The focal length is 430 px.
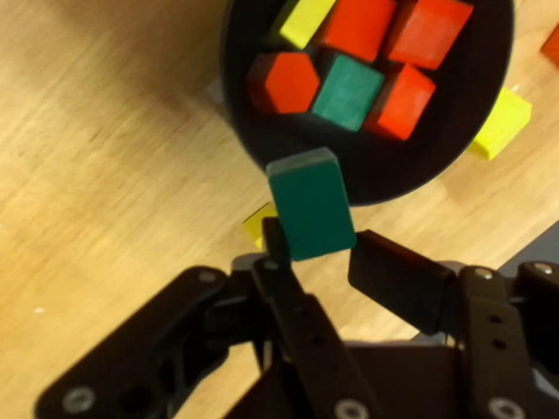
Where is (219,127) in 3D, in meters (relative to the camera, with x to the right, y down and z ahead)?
(-0.041, -0.057, 0.292)

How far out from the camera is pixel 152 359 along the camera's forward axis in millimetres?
86

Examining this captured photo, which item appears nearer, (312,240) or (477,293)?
(477,293)

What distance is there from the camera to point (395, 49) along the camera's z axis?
0.261 meters

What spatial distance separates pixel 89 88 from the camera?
259mm

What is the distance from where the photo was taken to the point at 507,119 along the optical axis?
0.315m

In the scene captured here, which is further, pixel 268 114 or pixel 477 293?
pixel 268 114

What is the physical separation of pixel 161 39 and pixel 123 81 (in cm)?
3.5

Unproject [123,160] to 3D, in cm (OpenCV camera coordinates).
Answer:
(-10.6, -3.3, 28.3)

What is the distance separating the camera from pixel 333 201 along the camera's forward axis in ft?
0.470

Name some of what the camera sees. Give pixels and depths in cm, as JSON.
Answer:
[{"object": "green cube", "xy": [347, 93], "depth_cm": 27.5}, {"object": "yellow cube", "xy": [307, 21], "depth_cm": 25.0}]

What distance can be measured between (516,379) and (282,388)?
0.135 feet

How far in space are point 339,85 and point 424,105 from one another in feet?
0.189

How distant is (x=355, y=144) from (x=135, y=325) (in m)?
0.236

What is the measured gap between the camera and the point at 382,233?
1.209 feet

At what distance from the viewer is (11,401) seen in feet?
1.095

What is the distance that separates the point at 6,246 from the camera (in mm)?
283

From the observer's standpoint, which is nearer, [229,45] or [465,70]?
[229,45]
